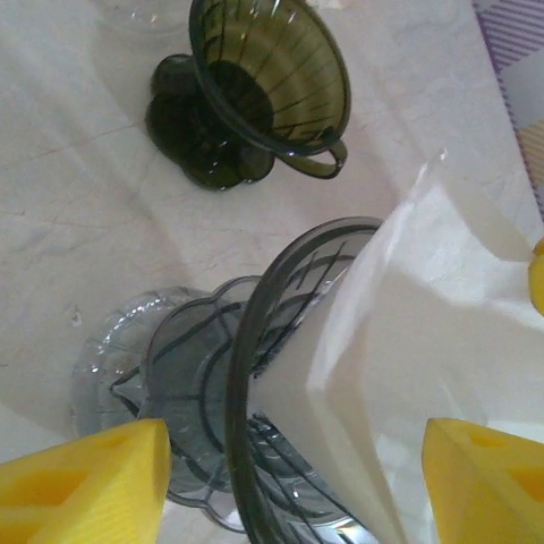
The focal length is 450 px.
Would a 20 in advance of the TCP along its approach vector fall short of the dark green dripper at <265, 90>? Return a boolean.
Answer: false
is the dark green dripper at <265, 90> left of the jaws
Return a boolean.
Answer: true
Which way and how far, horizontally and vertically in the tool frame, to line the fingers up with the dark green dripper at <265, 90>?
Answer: left: 0.7 in; up: 2.1 in
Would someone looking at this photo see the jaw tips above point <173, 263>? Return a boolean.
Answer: false
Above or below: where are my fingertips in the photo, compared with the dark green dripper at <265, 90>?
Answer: below
